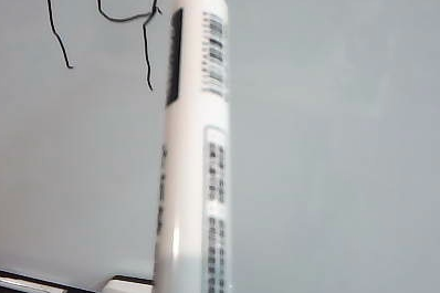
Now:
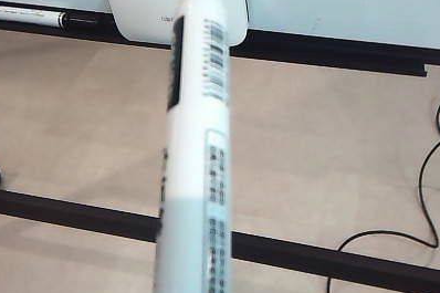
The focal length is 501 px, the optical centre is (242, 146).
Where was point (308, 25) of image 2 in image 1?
out of view
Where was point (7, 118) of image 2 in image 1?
out of view
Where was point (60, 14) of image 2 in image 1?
[63, 292]
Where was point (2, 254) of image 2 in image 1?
out of view
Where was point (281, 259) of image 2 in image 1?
out of view
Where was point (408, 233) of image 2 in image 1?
out of view
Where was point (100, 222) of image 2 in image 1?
out of view
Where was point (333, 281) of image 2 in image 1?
out of view
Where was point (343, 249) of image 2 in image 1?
out of view
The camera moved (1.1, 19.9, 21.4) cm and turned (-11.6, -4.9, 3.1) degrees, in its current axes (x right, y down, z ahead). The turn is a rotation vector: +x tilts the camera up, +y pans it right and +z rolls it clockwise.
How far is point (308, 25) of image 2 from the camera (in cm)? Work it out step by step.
Match in image 1: out of view, so can't triangulate
Depth ~ 45.8 cm
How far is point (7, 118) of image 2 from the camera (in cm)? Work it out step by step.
Match in image 1: out of view, so can't triangulate
Depth ~ 148.1 cm
